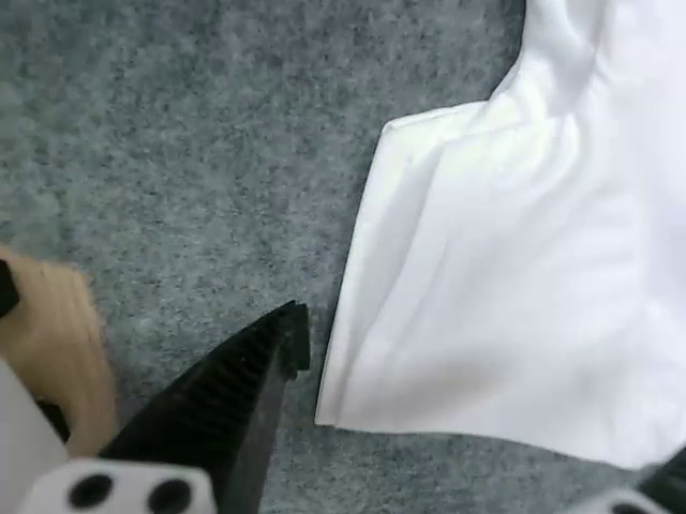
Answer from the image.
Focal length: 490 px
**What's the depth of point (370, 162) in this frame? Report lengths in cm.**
13.6

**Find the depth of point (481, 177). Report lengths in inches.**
5.6

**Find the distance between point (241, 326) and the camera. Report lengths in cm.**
15.1

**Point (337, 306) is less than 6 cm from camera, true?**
No.

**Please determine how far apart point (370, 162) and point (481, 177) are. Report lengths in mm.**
33

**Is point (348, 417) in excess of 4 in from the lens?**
Yes.

